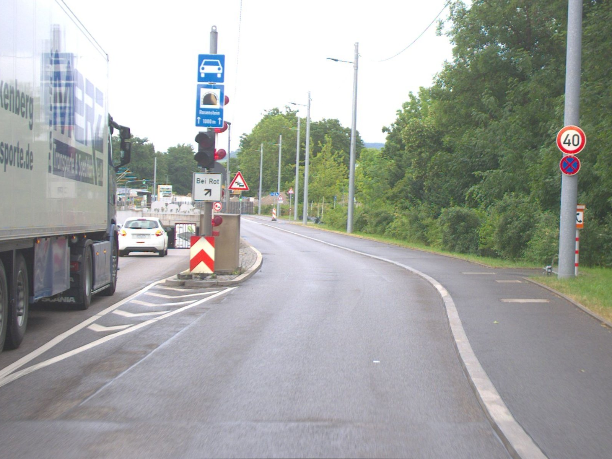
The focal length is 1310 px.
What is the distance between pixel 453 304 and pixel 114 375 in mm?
10294

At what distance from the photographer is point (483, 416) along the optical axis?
9899 mm

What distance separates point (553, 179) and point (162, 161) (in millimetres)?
19177

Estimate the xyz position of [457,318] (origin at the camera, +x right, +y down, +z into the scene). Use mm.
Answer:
(2151, 1249, 18594)

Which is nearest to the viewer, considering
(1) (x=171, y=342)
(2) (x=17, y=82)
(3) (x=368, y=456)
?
(3) (x=368, y=456)

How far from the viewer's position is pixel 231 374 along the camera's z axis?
39.9ft

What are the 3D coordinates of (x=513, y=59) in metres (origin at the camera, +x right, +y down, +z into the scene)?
(8.67, -7.03, 54.63)

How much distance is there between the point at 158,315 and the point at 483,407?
8.94 meters

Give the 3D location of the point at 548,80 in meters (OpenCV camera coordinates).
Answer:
(9.98, -6.12, 54.04)

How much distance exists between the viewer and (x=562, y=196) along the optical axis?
141 ft

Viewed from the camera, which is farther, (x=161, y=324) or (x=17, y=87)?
(x=161, y=324)

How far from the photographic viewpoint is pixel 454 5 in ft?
184

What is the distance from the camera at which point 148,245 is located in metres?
46.8

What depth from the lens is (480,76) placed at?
187ft

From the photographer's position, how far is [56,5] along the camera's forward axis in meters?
14.6

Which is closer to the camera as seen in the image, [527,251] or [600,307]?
[600,307]

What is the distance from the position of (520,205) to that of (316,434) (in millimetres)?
40498

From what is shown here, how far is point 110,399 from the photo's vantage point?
10.5 meters

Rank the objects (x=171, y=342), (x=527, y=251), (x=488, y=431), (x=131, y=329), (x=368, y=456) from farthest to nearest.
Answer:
(x=527, y=251)
(x=131, y=329)
(x=171, y=342)
(x=488, y=431)
(x=368, y=456)

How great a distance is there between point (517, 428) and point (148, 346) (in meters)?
6.16

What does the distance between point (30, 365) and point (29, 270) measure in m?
1.42

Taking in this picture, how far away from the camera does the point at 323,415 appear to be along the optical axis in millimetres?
9832

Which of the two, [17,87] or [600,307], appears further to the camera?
[600,307]
